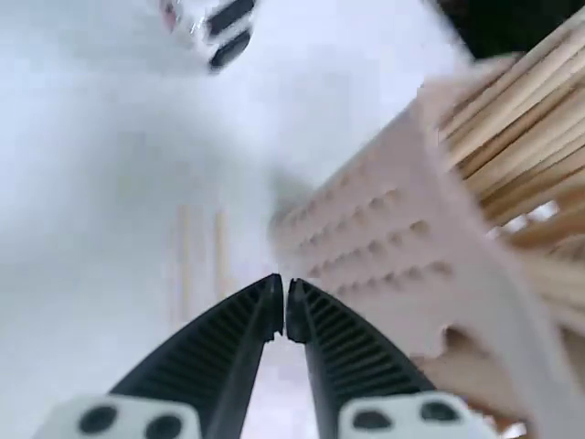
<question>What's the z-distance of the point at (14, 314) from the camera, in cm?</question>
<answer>20.3 centimetres</answer>
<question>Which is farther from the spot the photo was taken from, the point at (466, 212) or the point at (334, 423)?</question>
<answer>the point at (466, 212)</answer>
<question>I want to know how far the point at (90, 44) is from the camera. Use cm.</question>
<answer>26.6 centimetres</answer>
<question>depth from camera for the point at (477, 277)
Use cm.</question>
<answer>14.4 centimetres</answer>
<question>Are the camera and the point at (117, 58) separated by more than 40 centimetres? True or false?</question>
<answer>false</answer>
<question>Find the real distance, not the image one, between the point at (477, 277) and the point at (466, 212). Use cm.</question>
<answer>2.3 centimetres</answer>
